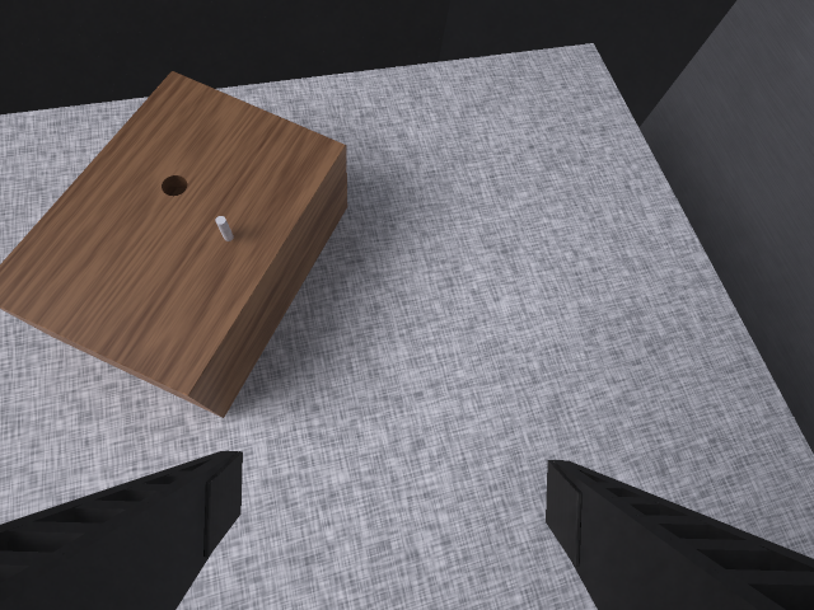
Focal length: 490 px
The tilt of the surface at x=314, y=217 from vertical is 0°.
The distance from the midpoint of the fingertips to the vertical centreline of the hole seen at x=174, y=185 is 0.199 m.
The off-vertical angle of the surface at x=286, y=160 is 90°.
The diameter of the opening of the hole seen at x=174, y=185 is 0.014 m.
